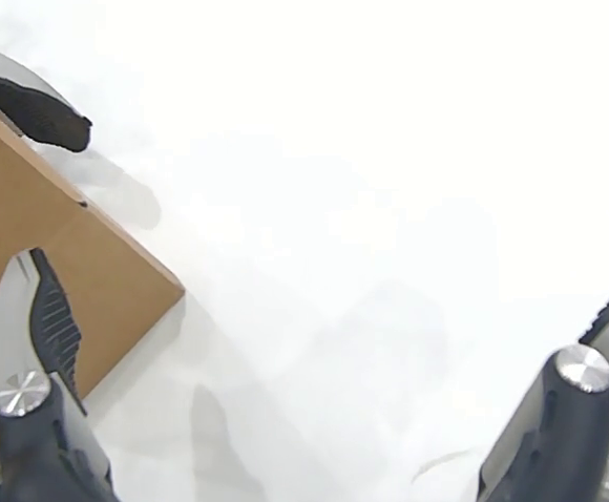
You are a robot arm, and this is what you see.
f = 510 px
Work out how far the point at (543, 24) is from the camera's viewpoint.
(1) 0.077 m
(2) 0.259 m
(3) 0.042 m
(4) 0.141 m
2
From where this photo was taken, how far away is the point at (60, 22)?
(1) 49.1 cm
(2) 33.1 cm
2
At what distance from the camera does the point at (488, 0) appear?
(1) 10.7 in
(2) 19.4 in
1
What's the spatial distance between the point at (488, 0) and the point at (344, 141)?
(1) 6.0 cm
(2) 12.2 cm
2
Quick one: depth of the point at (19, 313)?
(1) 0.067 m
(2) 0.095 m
2
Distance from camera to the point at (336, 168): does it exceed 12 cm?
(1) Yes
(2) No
1
